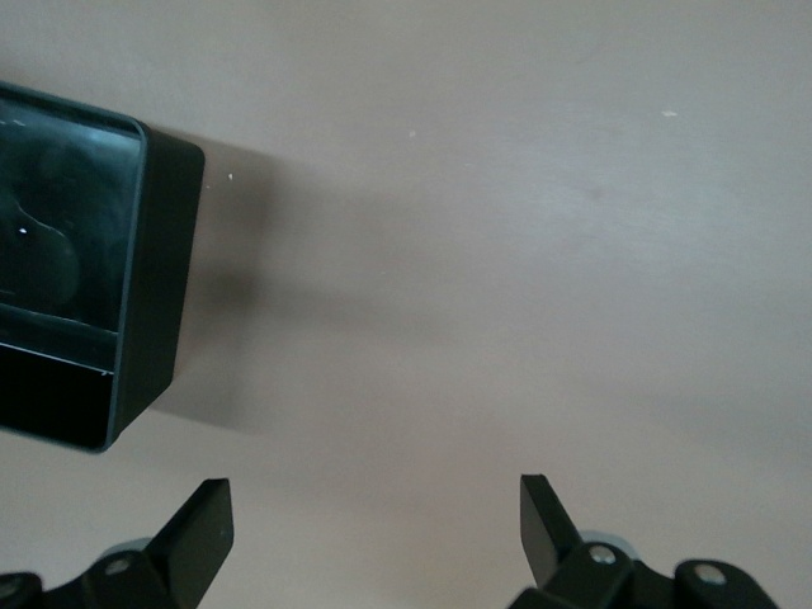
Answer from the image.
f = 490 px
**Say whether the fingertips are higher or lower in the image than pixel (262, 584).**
Higher

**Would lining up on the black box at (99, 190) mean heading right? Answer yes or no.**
No

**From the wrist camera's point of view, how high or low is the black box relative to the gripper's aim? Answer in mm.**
Up 128 mm

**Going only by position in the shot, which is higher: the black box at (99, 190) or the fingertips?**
The black box at (99, 190)

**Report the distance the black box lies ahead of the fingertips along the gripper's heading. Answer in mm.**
Roughly 265 mm

